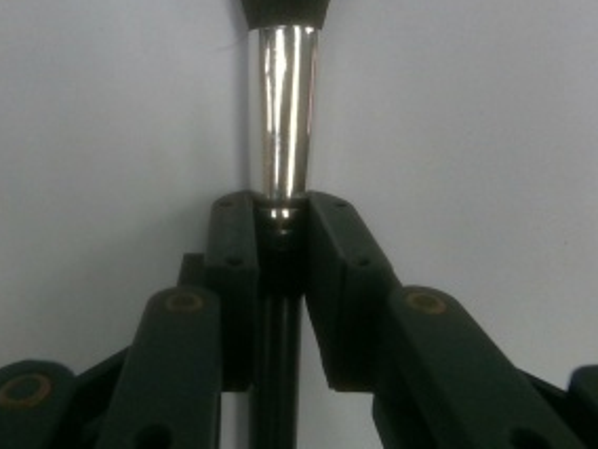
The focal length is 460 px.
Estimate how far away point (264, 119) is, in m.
0.086
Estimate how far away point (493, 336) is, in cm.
13.4
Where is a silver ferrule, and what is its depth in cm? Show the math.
Pixel: (283, 43)
Edges: (283, 26), (283, 224)
Size in pixels = 224 - 26 = 198 px
Real size ~ 3.6 cm
Depth = focal length * real size / size in pixels = 460 * 3.6 / 198 = 8.4 cm
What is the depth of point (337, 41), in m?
0.111
